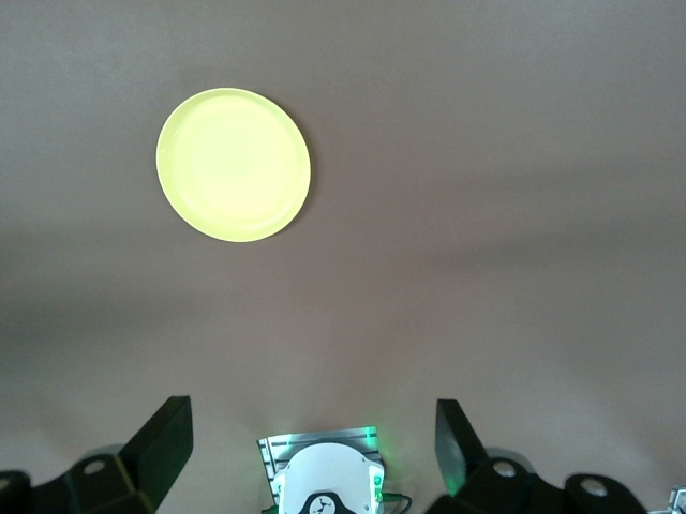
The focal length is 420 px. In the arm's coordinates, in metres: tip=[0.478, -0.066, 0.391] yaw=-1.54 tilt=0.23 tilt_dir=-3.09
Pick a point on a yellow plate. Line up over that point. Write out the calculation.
Yellow plate: at (232, 152)
Going straight down, the gripper lands at: (331, 200)
Gap right in the picture ≈ -0.120 m
Gap up in the picture ≈ 0.063 m
Picture right, in the arm's axes = (cos(yaw), sin(yaw)) = (cos(-1.54), sin(-1.54)) = (0.031, -1.000)
Picture up, in the arm's axes = (-sin(yaw), cos(yaw)) = (1.000, 0.031)
Move = gap right × picture right + gap up × picture up = -0.120 × (0.031, -1.000) + 0.063 × (1.000, 0.031) = (0.059, 0.122) m
Goal = tip + move = (0.478, -0.066) + (0.059, 0.122) = (0.537, 0.056) m
Length of the move = √(0.059² + 0.122²) = 0.136 m
Lined up before the move (within 0.02 m)? 0.136 ≥ 0.02, so no
